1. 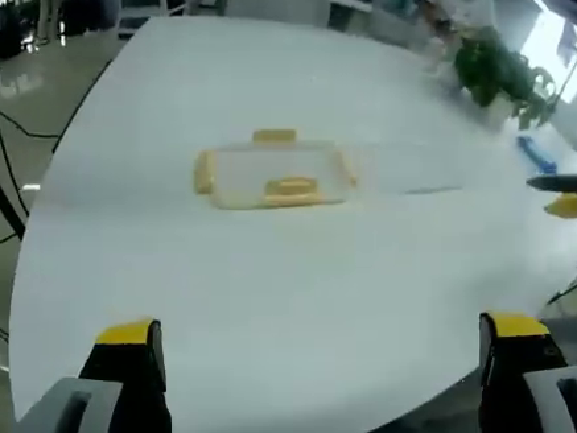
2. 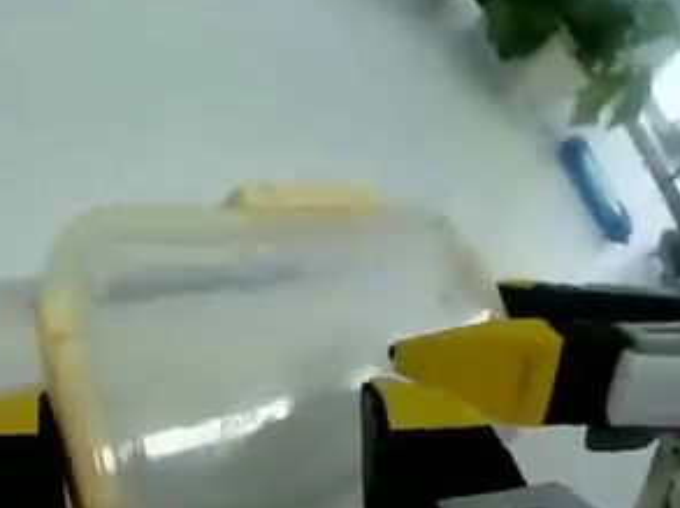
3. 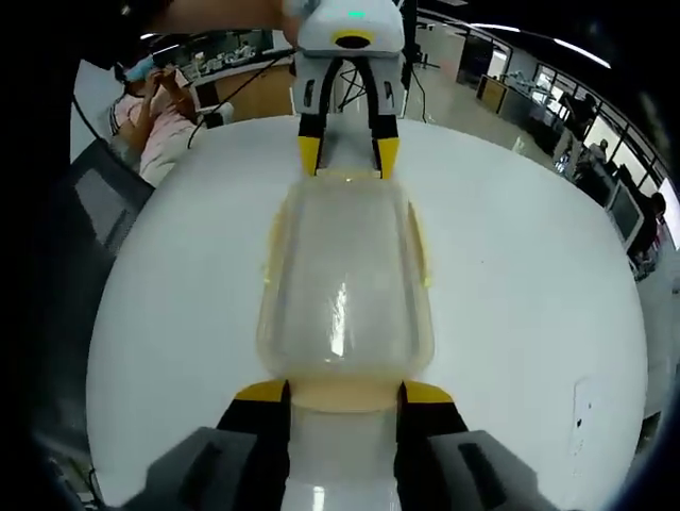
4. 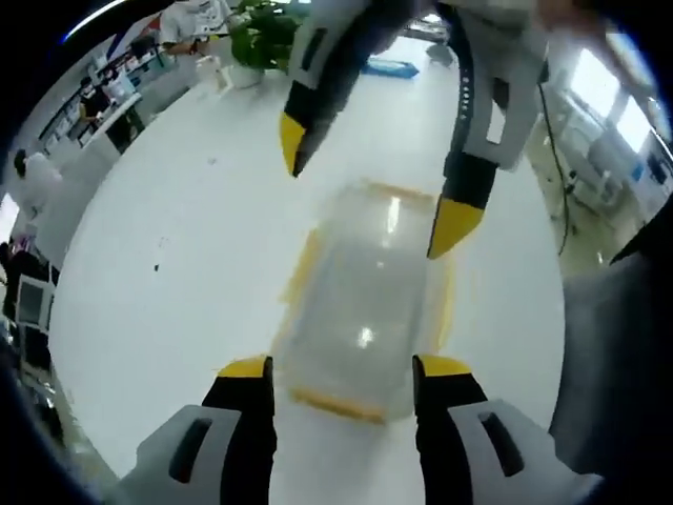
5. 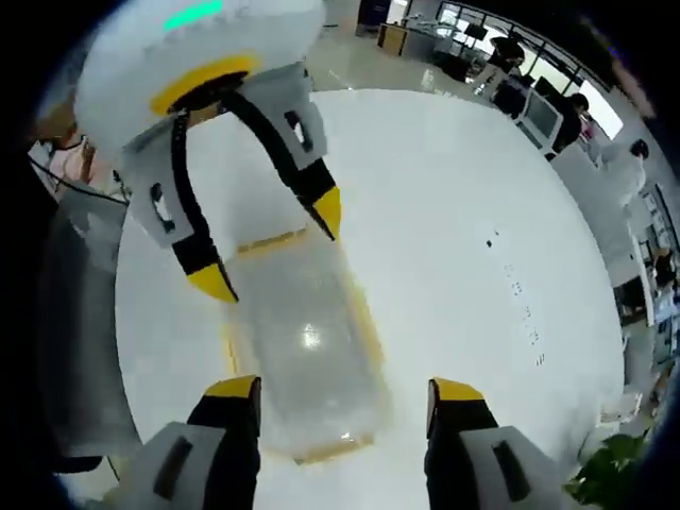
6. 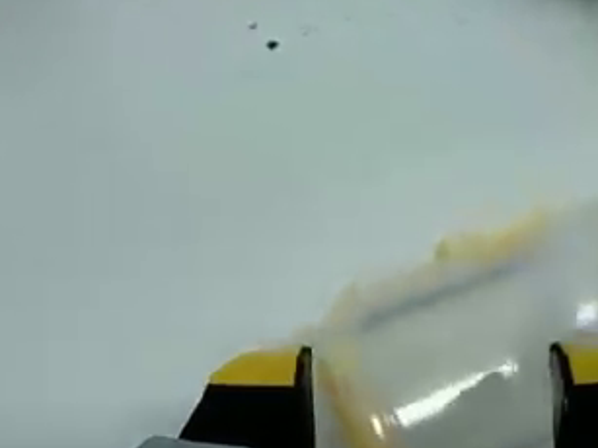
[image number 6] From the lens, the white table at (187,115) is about 28.8 centimeters away.
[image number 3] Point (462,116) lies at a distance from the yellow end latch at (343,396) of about 330.7 centimeters.
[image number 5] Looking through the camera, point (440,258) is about 27.0 centimeters away.
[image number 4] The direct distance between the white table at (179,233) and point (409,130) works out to 41.4 centimeters.
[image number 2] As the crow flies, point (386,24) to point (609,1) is 29.1 centimeters.
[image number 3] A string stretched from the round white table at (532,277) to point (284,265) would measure 25.7 centimeters.
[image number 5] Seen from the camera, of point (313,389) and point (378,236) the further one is point (378,236).
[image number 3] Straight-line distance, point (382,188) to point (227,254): 15.8 centimeters.
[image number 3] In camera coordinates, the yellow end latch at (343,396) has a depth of 11.5 centimeters.
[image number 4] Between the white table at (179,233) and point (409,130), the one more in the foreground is the white table at (179,233).
